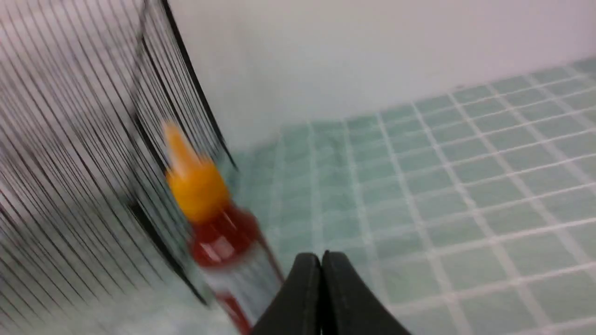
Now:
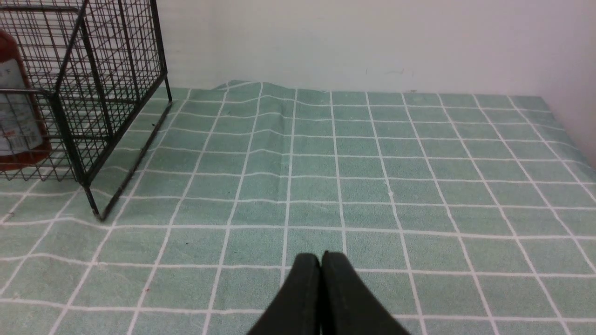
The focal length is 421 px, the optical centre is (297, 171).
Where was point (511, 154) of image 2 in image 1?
[588, 124]
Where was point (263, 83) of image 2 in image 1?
[311, 123]
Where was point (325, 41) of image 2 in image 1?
[358, 67]
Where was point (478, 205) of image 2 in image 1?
[567, 189]
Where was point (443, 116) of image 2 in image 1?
[500, 105]
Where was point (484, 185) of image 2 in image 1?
[567, 166]
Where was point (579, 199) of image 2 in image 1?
out of view
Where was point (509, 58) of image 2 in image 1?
[552, 25]
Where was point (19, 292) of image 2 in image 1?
out of view
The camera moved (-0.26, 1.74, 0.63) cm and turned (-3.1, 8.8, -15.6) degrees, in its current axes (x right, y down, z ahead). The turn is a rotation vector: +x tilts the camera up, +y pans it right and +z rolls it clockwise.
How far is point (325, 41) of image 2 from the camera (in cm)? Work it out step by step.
Match in image 1: (358, 67)
Lens distortion: small
With the camera's turn undone = (358, 67) rotated by (3.1, -8.8, 15.6) degrees = (323, 56)
Disparity in y = 56 - 41 = 15 px
Pixels from centre = 56 - 171 = -115 px
Depth = (focal length * move down - pixels from centre * move ahead) / disparity = (421 * 1.74 - (-115) * 0.63) / 15 = (732.54 - (-72.45)) / 15 = 804.99 / 15 = 53.7 cm
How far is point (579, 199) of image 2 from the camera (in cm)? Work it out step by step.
Match in image 1: out of view, so can't triangulate
Depth ~ 40.1 cm
